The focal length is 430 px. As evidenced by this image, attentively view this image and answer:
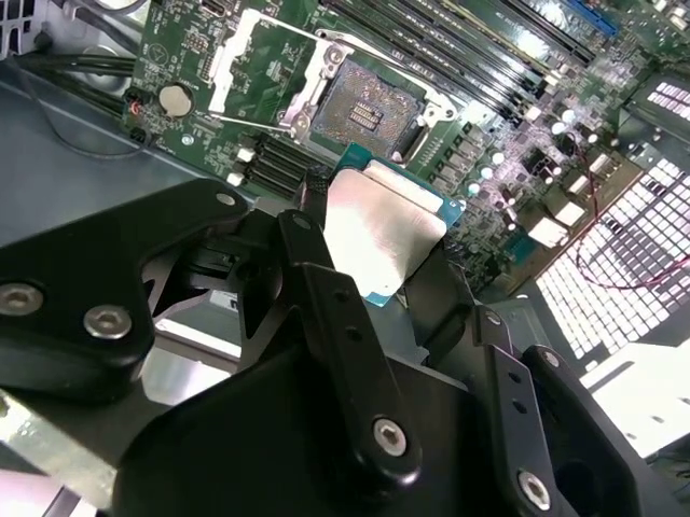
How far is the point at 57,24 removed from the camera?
0.27m

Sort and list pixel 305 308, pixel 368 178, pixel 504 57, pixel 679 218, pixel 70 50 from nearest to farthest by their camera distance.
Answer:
pixel 305 308 < pixel 368 178 < pixel 679 218 < pixel 504 57 < pixel 70 50

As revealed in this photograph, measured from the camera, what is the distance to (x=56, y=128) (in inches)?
10.35

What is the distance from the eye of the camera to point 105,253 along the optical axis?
2.82 inches

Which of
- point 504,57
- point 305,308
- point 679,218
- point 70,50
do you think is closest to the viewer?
point 305,308

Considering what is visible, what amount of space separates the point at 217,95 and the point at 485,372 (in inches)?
8.13

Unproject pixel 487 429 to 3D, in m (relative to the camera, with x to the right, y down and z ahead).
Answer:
(0.026, 0.031, 0.077)

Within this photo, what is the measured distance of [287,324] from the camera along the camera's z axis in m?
0.09

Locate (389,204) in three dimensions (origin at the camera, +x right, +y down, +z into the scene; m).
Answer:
(0.015, -0.017, 0.141)

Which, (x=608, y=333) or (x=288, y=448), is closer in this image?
(x=288, y=448)

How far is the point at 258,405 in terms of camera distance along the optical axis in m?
0.07

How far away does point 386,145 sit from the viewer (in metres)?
0.29

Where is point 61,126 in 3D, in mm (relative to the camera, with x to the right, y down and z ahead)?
(-177, -82, 267)

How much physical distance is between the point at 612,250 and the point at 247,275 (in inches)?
9.68

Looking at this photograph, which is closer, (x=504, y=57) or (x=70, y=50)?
(x=504, y=57)

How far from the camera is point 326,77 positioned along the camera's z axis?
10.39 inches

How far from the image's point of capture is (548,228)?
0.30 m

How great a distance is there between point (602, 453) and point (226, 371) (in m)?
0.16

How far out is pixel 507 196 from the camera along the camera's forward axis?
0.31m

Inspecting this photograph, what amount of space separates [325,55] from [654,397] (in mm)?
512

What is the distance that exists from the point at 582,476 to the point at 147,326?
0.09 metres

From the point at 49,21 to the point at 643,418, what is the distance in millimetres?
681

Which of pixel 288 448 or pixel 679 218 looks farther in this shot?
pixel 679 218
